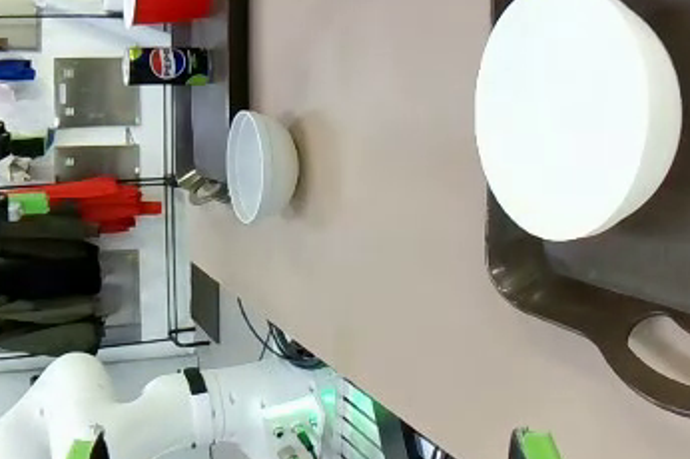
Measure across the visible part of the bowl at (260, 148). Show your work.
True size ≈ 9.9 cm
Edges: (262, 114), (262, 218)
Apparent size = 218 - 114 = 104 px
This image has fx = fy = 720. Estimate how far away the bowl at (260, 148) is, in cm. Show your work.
Depth = focal length * true size / apparent size = 720 * 9.9 / 104 = 68.5 cm
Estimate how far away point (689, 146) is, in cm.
28.5
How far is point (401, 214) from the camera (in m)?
0.531
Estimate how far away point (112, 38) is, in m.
4.082
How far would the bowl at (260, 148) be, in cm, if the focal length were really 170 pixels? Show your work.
Depth = focal length * true size / apparent size = 170 * 9.9 / 104 = 16.2 cm
